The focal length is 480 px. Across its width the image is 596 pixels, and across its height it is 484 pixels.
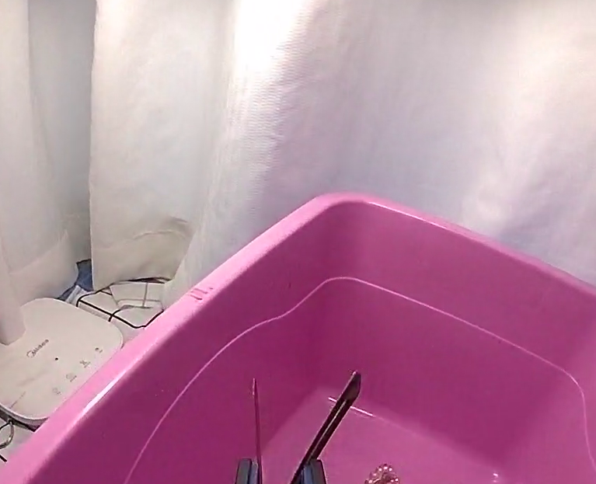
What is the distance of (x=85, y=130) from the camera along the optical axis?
478mm

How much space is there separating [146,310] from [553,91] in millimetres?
426

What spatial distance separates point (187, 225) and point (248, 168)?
0.211 m

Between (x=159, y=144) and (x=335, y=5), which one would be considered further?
(x=159, y=144)

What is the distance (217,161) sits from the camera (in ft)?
1.107

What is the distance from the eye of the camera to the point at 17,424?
1.127 feet

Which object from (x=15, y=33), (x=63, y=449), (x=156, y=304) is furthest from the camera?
(x=156, y=304)

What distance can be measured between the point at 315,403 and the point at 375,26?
1.032 ft

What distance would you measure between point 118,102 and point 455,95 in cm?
28.2

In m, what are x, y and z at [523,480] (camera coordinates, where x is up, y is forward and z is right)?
(-0.183, 0.322, 0.188)

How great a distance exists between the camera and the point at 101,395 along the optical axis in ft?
0.550

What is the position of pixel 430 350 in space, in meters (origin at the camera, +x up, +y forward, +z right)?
(-0.083, 0.361, 0.105)

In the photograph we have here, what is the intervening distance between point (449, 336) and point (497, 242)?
82 millimetres

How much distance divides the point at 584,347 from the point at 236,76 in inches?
11.85

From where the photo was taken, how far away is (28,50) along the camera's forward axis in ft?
1.165

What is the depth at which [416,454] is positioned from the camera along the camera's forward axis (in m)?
0.368

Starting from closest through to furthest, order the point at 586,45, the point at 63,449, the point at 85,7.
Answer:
the point at 63,449
the point at 586,45
the point at 85,7

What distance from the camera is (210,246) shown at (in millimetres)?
369

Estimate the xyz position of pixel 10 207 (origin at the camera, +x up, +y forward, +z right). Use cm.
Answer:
(4.6, 39.1, -26.6)

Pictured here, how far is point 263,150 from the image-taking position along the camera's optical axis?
0.308 meters

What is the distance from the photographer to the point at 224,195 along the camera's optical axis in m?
0.336

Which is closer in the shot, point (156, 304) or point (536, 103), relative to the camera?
point (536, 103)

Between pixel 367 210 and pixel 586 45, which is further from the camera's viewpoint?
pixel 367 210
